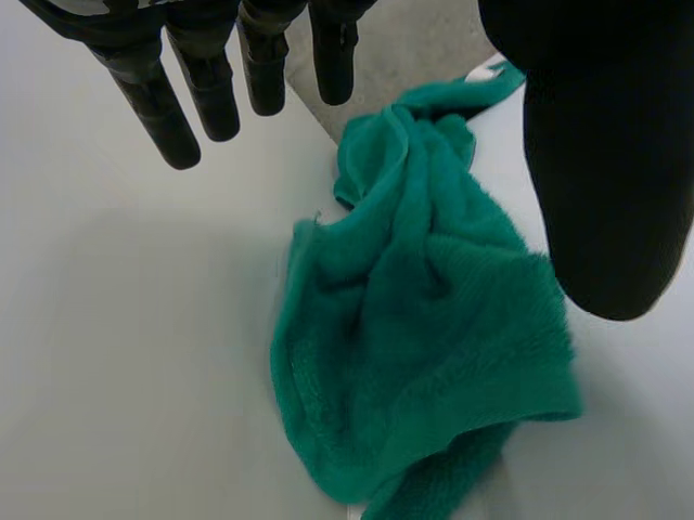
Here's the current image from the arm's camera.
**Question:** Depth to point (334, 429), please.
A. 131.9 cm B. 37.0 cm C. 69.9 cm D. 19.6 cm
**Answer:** D

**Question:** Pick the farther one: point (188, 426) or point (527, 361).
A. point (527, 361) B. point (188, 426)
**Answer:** B

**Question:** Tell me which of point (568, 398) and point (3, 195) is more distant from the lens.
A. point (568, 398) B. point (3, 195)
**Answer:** B

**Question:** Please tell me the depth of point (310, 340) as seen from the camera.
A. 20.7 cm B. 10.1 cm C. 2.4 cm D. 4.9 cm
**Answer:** A

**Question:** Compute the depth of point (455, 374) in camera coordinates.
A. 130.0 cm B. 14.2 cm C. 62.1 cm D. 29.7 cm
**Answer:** B

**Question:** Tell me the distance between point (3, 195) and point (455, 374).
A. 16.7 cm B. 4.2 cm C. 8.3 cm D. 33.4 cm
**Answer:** A

